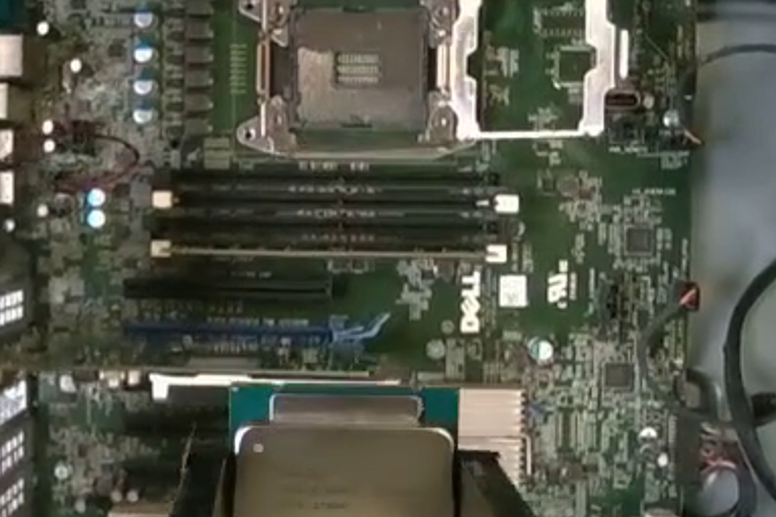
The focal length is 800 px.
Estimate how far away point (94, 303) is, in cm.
35.8
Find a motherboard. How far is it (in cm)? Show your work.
Pixel: (357, 134)
Edge pixels: (20, 203), (686, 201)
Span in pixels = √((686 − 20)² + (203 − 201)²) = 666 px
Real span ≈ 29.1 cm
Distance = focal length × real span / span in pixels = 800 × 29.1 / 666 = 35.0 cm
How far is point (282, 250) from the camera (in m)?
0.35
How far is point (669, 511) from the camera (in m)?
0.35
